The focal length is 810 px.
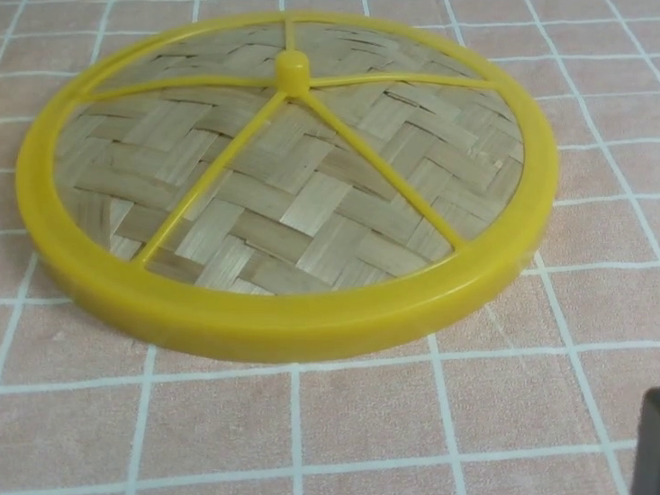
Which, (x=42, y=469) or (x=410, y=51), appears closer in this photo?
(x=42, y=469)

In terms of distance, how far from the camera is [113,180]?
1.030ft

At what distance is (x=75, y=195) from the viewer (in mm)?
313

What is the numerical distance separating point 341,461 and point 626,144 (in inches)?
8.07

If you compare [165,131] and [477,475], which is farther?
[165,131]

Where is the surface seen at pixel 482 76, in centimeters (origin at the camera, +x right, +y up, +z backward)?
(7.0, 7.8, -37.1)

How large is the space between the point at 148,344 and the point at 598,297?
160 mm

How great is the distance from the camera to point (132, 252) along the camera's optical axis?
288 mm

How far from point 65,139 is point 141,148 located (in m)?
0.04

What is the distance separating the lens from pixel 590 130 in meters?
0.37

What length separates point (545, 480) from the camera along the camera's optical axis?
23.8cm

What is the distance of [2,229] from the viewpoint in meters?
0.33

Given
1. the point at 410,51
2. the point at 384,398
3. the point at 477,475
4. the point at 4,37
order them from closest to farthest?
the point at 477,475, the point at 384,398, the point at 410,51, the point at 4,37

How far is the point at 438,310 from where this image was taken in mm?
274

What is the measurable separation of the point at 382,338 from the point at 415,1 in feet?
0.87

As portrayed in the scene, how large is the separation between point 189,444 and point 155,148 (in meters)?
0.12

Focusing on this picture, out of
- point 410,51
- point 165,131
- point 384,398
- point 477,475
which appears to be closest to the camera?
point 477,475

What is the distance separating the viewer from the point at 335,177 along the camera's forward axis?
302 millimetres

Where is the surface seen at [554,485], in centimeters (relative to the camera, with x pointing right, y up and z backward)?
(6.6, -7.0, -23.7)

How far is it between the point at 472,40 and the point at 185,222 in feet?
0.71

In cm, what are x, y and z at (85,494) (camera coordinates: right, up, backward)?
(-7.0, -7.2, -24.2)

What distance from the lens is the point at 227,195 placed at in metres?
0.30

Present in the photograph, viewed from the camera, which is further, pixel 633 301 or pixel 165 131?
pixel 165 131
